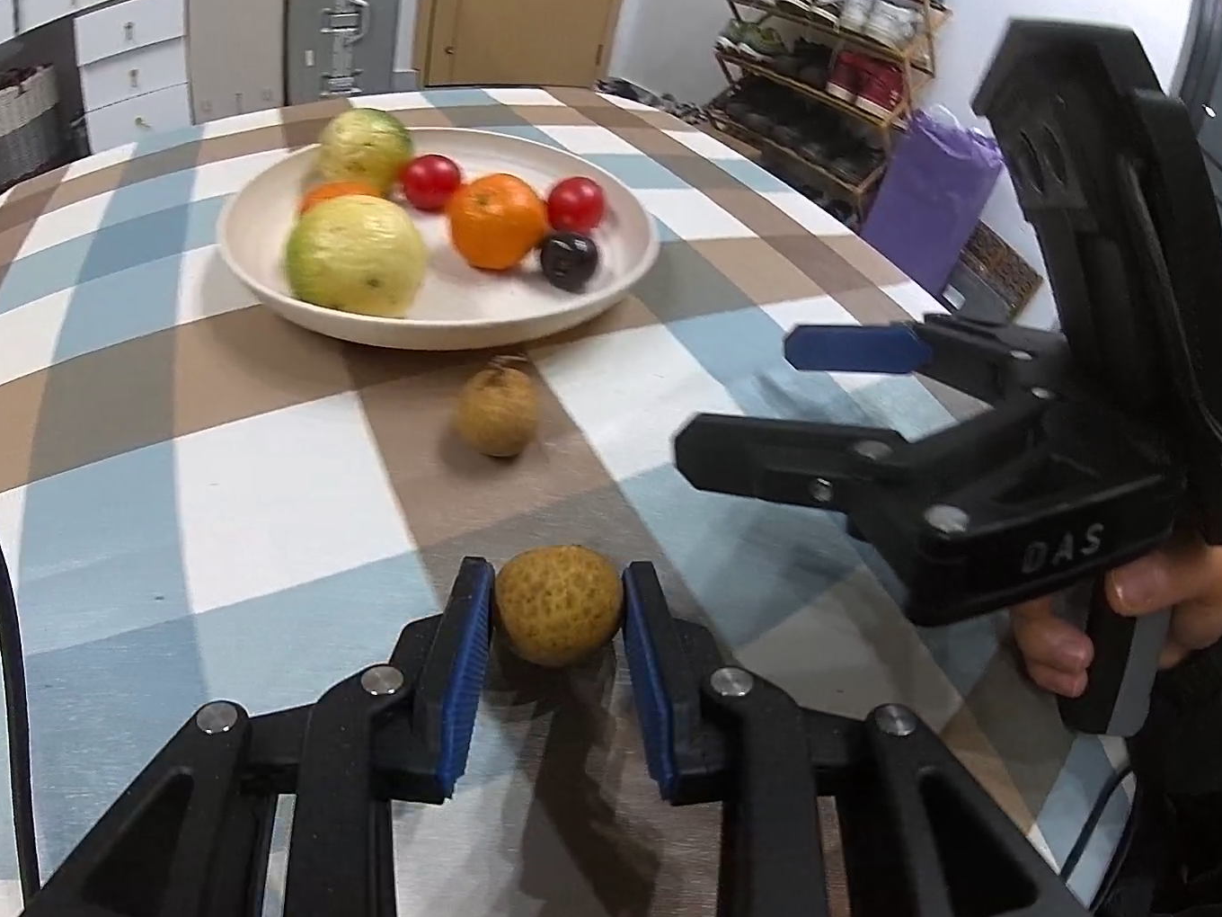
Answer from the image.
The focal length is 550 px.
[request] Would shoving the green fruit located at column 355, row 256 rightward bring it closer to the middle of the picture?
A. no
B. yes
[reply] B.
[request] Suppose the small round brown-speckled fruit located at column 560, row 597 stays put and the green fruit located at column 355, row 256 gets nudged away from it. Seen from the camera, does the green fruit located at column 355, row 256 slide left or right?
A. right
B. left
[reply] B.
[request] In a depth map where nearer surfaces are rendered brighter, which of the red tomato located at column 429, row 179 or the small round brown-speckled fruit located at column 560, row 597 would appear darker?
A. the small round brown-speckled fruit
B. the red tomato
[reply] B.
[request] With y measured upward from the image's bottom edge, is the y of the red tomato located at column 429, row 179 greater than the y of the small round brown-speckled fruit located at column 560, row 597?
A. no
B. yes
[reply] B.
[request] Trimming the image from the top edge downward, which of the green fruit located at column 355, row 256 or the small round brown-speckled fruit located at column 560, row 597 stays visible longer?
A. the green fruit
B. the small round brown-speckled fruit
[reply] B.
